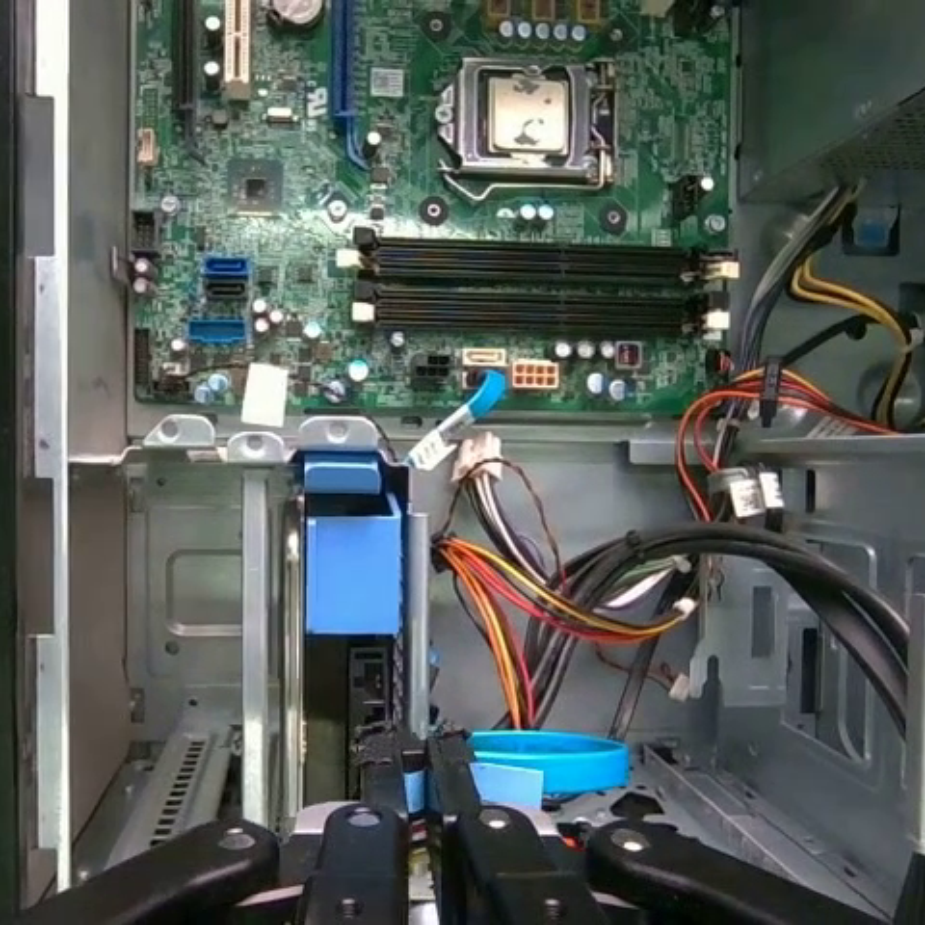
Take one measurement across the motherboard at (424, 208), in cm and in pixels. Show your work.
Actual span ≈ 24.9 cm
Edges: (132, 208), (727, 208)
Span in pixels = 727 − 132 = 595 px
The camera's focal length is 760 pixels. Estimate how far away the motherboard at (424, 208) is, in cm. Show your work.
Depth = focal length × actual span ÷ span in pixels = 760 × 24.9 ÷ 595 = 31.8 cm
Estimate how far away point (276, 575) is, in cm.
17.6
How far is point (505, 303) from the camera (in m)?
0.310
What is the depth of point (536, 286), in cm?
31.4
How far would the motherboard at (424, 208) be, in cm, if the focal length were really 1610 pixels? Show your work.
Depth = focal length × actual span ÷ span in pixels = 1610 × 24.9 ÷ 595 = 67.4 cm
